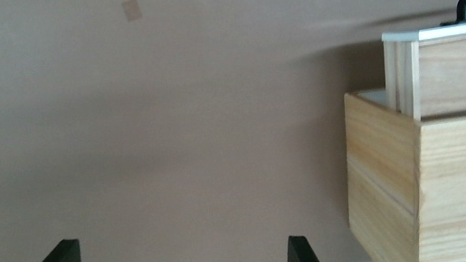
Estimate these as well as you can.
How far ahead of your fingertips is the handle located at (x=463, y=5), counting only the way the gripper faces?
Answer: 23.9 centimetres
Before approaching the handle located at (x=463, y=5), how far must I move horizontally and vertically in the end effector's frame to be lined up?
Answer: right by 29.5 centimetres; up by 16.0 centimetres
